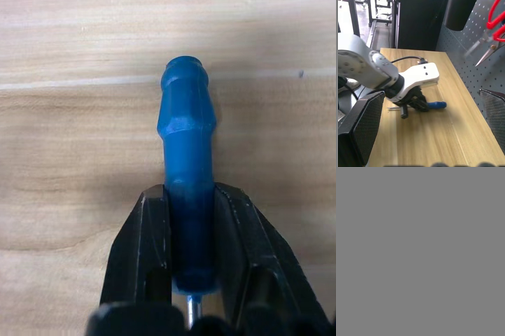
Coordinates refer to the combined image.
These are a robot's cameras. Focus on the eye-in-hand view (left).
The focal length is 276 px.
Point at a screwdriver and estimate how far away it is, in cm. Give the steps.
Position in the image: (187, 168)
Opposite edges: (186, 56), (186, 292)
Size in the image = 292 − 56 = 236 px
Actual size ≈ 8.5 cm
Distance from the camera = focal length × actual size / size in the image = 276 × 8.5 / 236 = 9.9 cm
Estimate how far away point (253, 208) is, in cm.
7.8
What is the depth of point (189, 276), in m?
0.08
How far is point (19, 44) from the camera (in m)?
0.14
